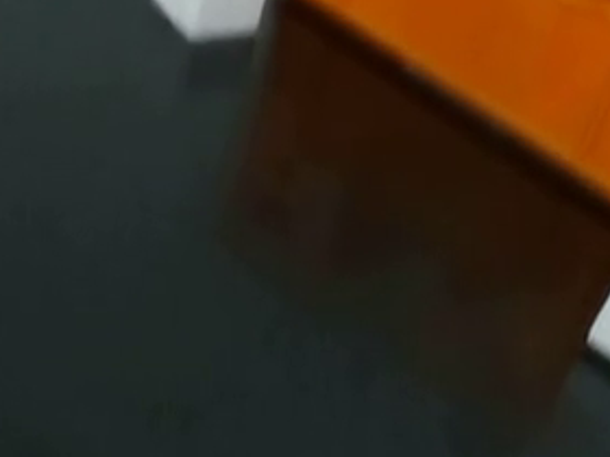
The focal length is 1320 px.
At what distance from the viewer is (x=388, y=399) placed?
41.3 cm

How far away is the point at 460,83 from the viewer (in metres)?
0.55

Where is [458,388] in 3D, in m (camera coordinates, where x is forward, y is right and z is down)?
(0.425, 0.050, 0.052)

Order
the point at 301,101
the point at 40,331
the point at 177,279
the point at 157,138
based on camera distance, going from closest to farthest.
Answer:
the point at 40,331 < the point at 177,279 < the point at 157,138 < the point at 301,101

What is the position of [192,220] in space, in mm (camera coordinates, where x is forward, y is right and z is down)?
(456, -38, -3)

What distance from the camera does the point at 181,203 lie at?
0.46 metres

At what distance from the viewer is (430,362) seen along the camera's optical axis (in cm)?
43.1

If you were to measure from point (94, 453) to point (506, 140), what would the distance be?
246mm

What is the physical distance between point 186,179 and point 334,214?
54 mm

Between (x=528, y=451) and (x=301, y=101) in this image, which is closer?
(x=528, y=451)

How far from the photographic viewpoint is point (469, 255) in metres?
0.48

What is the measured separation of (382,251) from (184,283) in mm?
77

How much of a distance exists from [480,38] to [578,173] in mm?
68

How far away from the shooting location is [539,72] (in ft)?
1.72

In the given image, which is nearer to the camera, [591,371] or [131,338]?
[131,338]

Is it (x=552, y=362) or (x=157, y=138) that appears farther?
(x=157, y=138)

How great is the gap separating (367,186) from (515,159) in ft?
0.24

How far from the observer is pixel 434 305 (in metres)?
0.45

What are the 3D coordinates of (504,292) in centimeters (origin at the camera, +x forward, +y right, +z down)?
(46.8, 7.1, 2.3)

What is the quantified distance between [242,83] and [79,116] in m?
0.07

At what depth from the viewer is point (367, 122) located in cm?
52.8

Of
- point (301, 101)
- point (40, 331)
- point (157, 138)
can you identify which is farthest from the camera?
point (301, 101)

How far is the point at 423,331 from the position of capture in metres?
0.44
